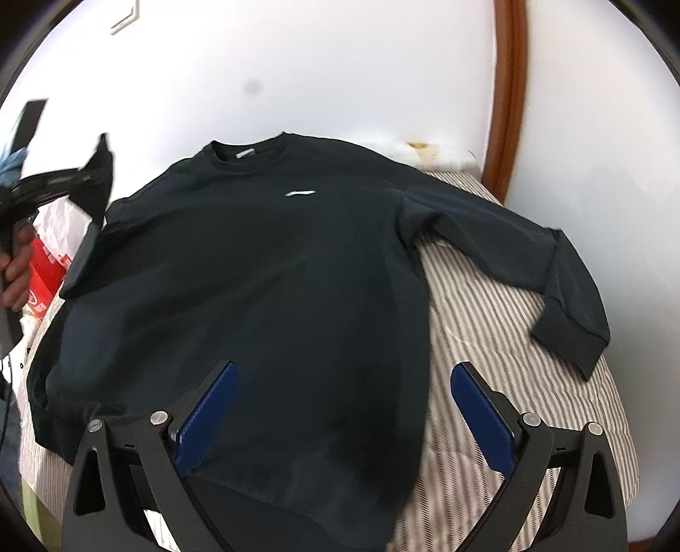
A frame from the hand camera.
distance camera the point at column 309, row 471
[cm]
around 14 centimetres
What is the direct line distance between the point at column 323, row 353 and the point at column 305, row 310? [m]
around 0.05 metres
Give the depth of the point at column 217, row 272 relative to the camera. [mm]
around 280 millimetres
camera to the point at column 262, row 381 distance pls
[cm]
around 19 centimetres
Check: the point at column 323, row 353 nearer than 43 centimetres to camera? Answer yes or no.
yes
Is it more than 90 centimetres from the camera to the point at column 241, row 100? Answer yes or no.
no
